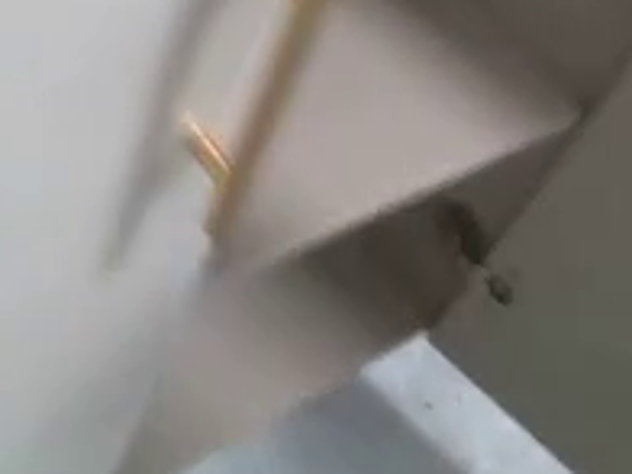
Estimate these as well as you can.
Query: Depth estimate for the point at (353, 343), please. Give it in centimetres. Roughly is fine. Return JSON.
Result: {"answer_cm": 81}
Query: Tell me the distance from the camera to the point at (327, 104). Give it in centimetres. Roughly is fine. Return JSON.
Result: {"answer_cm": 62}
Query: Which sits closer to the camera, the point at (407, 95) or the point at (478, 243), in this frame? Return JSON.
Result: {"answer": "point at (407, 95)"}
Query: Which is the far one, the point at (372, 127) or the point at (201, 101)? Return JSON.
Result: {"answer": "point at (372, 127)"}
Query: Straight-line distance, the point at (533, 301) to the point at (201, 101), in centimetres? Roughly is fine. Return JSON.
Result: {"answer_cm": 57}
